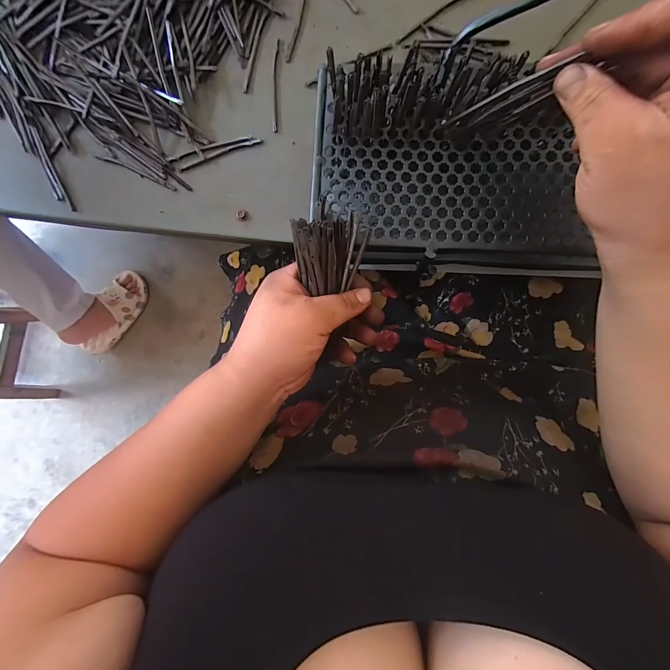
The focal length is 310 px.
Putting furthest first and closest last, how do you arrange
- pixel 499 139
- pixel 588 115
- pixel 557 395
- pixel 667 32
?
pixel 557 395 → pixel 499 139 → pixel 588 115 → pixel 667 32

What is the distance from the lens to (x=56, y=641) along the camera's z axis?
15.9 cm

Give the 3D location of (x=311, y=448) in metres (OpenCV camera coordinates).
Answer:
(-0.020, 0.094, 0.254)

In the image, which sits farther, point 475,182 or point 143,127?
point 143,127

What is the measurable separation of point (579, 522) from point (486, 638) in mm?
140

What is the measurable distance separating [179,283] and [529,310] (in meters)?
0.82

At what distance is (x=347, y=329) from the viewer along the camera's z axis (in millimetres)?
264

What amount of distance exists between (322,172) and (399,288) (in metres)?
0.24

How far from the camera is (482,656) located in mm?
134

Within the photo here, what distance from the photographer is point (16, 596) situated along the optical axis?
0.624 ft

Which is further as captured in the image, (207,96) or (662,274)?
(207,96)

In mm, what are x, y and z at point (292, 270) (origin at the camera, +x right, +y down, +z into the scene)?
(-33, -50, 235)

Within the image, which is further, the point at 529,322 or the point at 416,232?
the point at 529,322

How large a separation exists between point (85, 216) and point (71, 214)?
13mm

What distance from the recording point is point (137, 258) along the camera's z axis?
88.1 centimetres

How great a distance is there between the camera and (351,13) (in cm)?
32.0

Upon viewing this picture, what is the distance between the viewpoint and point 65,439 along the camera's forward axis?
0.91 meters

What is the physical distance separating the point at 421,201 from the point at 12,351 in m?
0.99

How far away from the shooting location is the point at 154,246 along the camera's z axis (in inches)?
34.37

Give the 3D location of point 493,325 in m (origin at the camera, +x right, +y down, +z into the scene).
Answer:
(0.185, -0.011, 0.356)

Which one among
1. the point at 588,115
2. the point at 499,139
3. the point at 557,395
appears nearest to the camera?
the point at 588,115

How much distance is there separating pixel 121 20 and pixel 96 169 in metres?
0.15

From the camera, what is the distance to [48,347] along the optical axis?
885 mm
